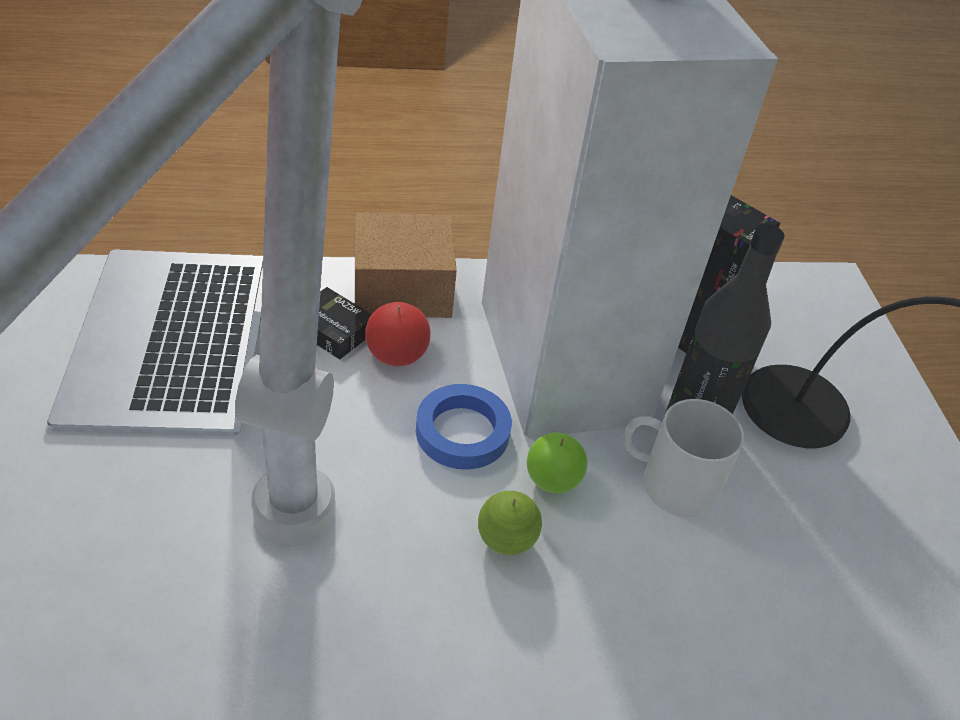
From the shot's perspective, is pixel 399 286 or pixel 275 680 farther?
pixel 399 286

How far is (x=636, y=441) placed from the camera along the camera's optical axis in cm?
113.7

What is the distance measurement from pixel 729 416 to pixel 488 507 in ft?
0.958

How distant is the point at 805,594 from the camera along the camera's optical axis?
3.307ft

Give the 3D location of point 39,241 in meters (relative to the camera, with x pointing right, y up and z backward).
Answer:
(-0.278, 0.075, -0.590)

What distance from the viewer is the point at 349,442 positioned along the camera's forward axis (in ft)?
3.590

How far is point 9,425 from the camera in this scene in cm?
106.4

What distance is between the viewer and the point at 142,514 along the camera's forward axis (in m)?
0.999

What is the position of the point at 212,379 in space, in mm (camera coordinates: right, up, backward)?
(-322, -23, -1125)

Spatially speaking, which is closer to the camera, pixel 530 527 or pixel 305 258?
pixel 305 258

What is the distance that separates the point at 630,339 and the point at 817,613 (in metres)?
0.352

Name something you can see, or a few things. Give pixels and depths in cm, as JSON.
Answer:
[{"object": "mug", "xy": [680, 470], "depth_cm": 101.6}, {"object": "box", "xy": [405, 262], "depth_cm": 120.1}]

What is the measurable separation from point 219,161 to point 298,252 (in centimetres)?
197.7

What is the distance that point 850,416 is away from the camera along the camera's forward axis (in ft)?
3.882

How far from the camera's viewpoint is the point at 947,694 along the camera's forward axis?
94.1cm

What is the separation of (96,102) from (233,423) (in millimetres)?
2059

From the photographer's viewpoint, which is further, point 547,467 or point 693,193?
point 547,467

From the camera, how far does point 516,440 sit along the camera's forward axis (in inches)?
44.11
